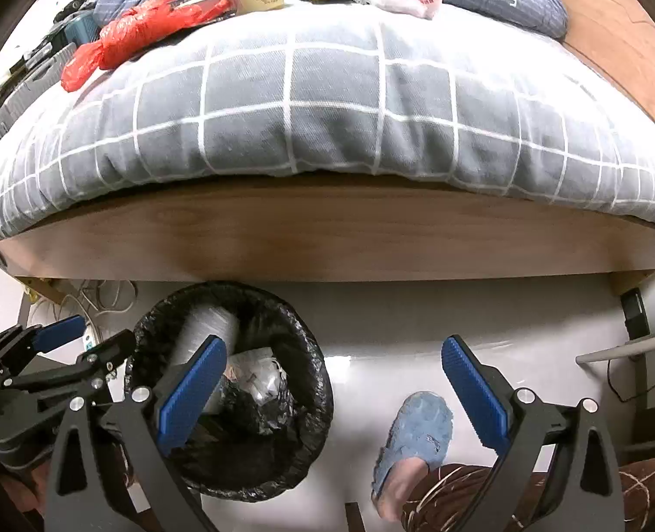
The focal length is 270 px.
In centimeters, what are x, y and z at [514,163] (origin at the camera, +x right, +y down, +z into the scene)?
(11.7, -6.5, 13.0)

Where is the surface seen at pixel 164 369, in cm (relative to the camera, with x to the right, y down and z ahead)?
(-25.0, 15.8, 33.1)

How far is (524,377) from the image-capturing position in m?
0.479

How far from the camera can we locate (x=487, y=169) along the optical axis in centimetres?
13.5

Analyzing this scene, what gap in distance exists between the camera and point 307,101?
0.113 metres

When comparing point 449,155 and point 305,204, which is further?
point 305,204

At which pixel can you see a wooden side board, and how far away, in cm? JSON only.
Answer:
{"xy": [330, 239], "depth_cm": 24.1}

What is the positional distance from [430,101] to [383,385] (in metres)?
0.510

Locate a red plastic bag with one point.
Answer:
(135,30)

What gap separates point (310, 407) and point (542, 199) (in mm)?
300

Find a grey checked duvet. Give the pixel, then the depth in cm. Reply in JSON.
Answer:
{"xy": [330, 112], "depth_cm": 11.7}

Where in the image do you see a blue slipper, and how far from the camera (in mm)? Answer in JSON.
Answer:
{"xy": [416, 429], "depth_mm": 403}

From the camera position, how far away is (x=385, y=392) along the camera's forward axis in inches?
19.36

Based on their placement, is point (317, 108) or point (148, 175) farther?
point (148, 175)

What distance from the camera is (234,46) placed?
10.6 centimetres

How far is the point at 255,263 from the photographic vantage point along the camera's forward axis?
0.934ft

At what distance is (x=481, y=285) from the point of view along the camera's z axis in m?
0.590

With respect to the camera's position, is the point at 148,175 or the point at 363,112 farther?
the point at 148,175

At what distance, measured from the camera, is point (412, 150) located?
132 millimetres

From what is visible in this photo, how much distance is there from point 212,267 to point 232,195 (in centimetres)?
14.1

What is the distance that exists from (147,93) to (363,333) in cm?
53.5
